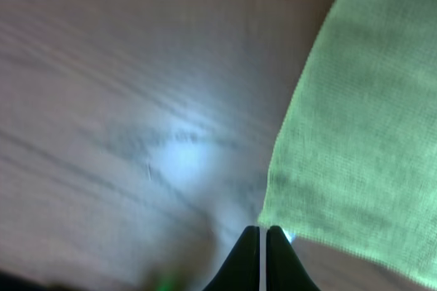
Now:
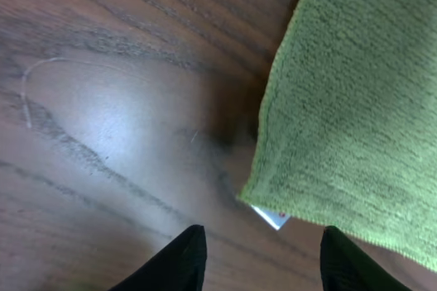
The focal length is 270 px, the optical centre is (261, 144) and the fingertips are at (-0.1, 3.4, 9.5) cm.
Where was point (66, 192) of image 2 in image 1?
[163, 214]
